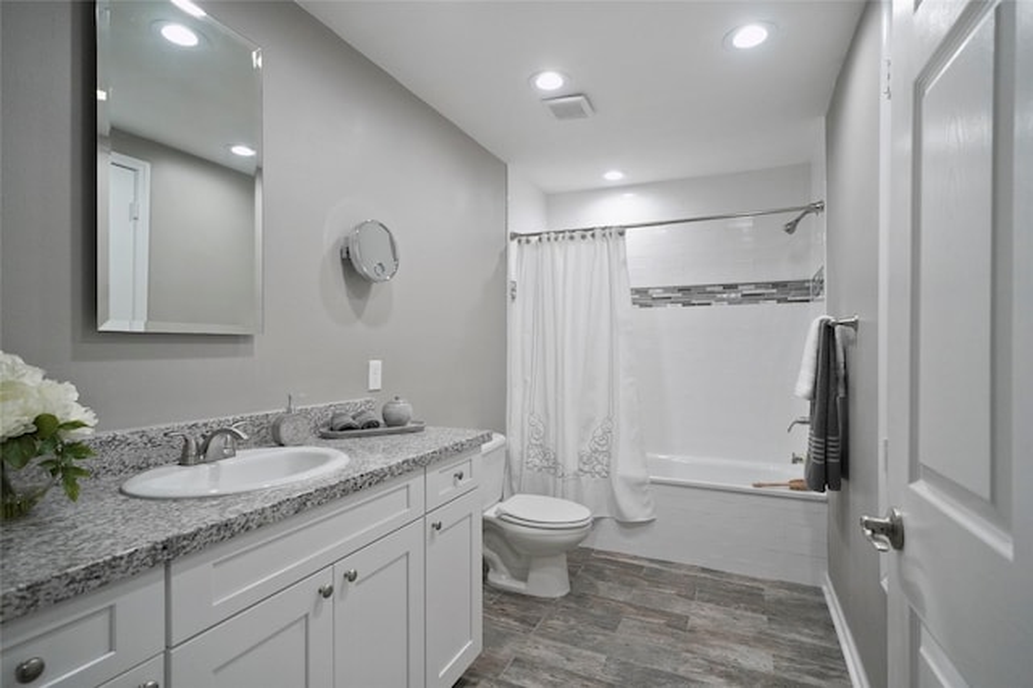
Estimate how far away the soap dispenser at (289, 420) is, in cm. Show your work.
Opposite edges: (288, 393), (288, 446)
Real span: about 17.1 cm
Apparent span = 446 - 393 = 53 px
Focal length: about 500 px
Distance from the camera = focal length * real span / apparent span = 500 * 17.1 / 53 = 161.3 cm
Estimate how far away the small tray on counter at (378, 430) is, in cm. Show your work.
Opposite edges: (320, 435), (424, 426)
Real span: about 37.5 cm
Apparent span = sqrt((424 - 320)^2 + (435 - 426)^2) = 104 px
Distance from the camera = focal length * real span / apparent span = 500 * 37.5 / 104 = 180.3 cm
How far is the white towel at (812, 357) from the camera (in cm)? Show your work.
Opposite edges: (824, 314), (799, 398)
Real span: about 37.0 cm
Apparent span = sqrt((824 - 799)^2 + (398 - 314)^2) = 88 px
Distance from the camera = focal length * real span / apparent span = 500 * 37.0 / 88 = 210.2 cm
